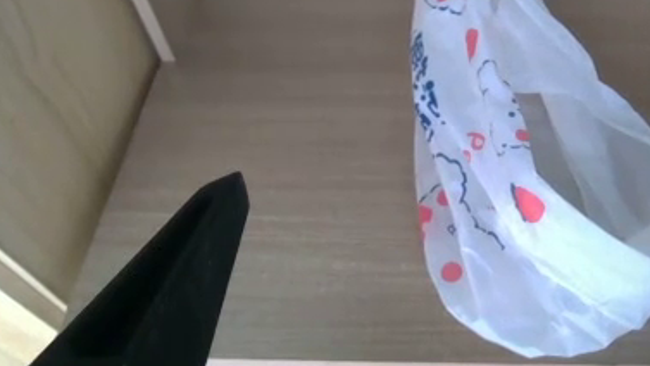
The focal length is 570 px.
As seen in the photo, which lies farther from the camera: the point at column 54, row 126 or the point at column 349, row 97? the point at column 349, row 97
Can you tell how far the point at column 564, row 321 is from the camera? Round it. 39 centimeters
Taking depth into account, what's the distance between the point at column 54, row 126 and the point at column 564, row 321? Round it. 44 centimeters
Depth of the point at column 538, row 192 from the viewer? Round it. 36 centimeters
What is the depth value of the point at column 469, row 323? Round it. 41 centimeters
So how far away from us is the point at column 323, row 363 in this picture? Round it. 44 centimeters
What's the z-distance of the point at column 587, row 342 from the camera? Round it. 39 centimeters
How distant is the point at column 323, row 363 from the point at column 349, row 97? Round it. 28 centimeters
